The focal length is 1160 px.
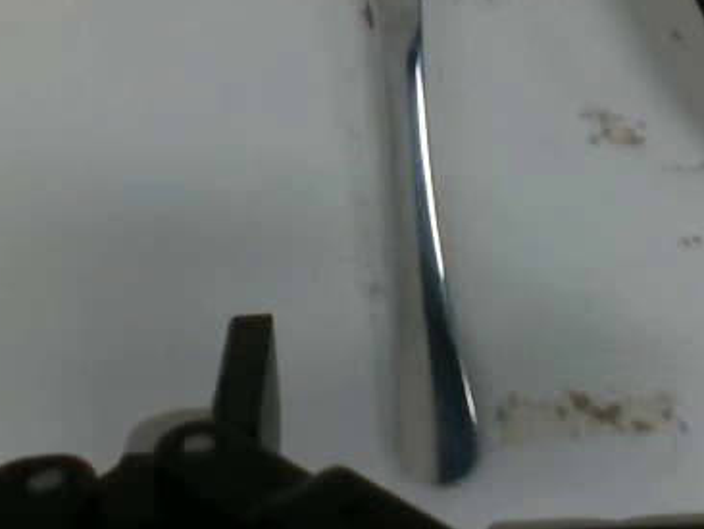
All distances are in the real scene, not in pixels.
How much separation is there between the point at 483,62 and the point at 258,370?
0.169 meters

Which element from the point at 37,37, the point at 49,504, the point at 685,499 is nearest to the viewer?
the point at 49,504

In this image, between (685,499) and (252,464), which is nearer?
(252,464)

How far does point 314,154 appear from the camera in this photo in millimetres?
316

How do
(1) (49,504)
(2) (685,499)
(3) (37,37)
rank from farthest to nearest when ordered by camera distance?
(3) (37,37) → (2) (685,499) → (1) (49,504)

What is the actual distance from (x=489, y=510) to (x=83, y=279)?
128 millimetres

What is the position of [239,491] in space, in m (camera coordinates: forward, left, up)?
(0.125, 0.012, -0.024)

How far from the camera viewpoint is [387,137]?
0.312m

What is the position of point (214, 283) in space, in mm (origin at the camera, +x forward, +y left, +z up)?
(320, 38, -5)

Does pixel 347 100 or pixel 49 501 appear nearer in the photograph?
pixel 49 501

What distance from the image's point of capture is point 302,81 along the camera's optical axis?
0.317 m

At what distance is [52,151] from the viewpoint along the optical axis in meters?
0.331

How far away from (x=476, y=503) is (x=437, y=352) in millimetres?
40

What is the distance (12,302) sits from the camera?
332 millimetres

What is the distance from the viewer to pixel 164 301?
0.323m

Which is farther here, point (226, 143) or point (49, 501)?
point (226, 143)

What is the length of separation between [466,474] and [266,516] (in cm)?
19.6

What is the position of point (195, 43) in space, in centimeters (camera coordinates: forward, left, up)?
(32.3, 4.4, 6.2)

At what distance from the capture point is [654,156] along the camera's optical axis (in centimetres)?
29.8

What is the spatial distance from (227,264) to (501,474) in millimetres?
92

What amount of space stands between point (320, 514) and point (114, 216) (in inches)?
8.90

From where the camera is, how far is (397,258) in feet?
1.017

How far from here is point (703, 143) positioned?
11.63 inches
